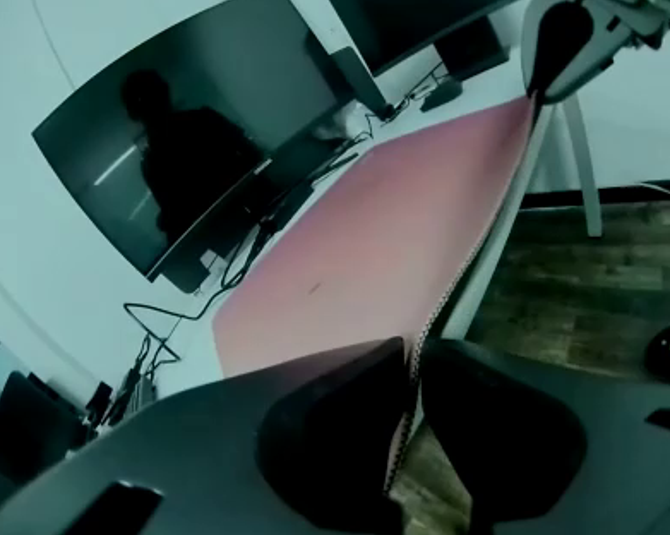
the spot at pixel <588, 117> distance from viewpoint (m): 0.500
the spot at pixel <442, 7> camera range (m): 0.381
closest to lens, the spot at pixel <509, 328> or the spot at pixel <514, 50>: spot at pixel <514, 50>
distance camera to the spot at pixel <232, 126> (m): 0.476
